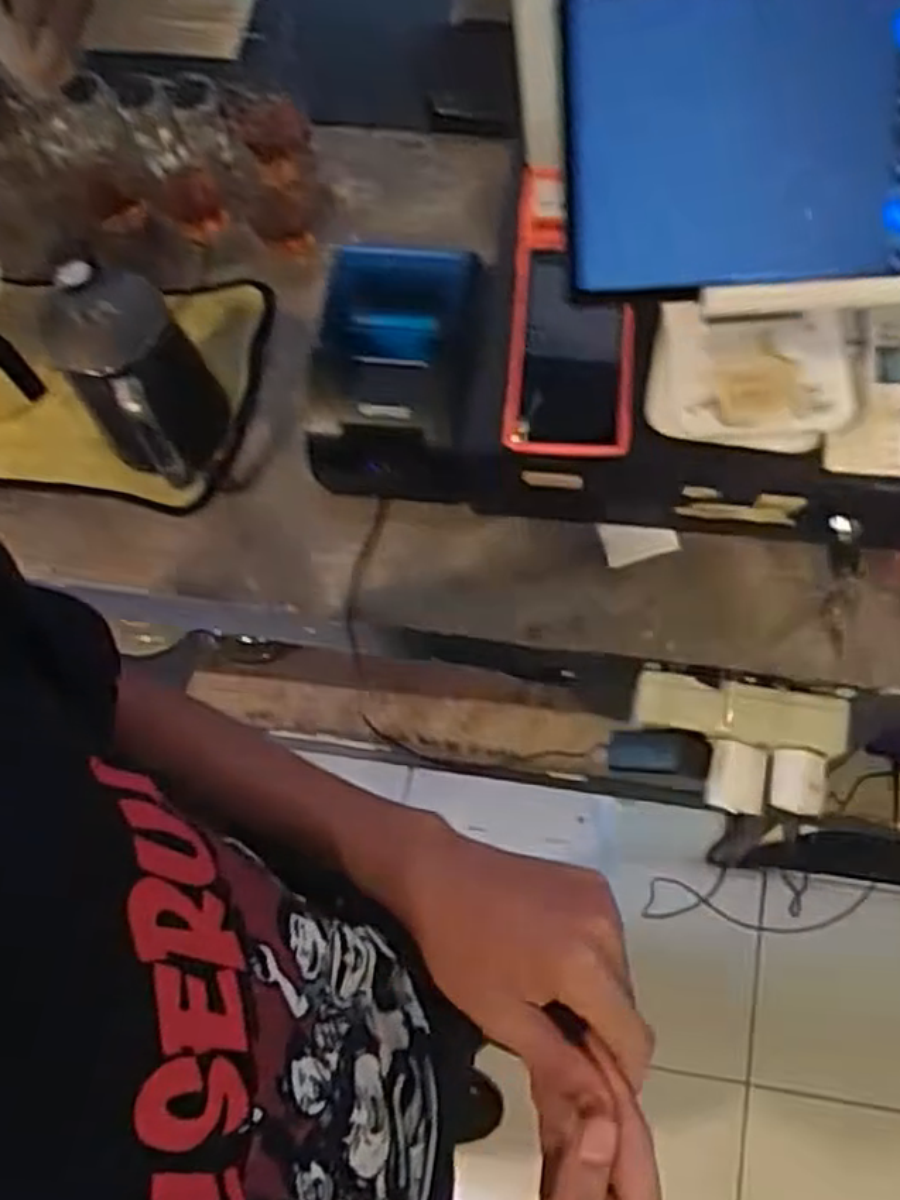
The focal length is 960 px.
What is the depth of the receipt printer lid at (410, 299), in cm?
72.4
